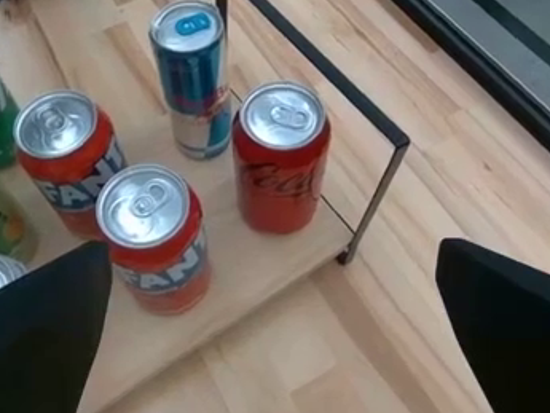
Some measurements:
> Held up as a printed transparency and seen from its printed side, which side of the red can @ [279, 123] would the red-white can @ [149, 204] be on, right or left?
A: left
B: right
A
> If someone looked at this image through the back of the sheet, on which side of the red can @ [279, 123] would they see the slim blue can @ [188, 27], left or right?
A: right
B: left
A
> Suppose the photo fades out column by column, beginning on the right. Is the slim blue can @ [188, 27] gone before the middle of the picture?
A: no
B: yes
A
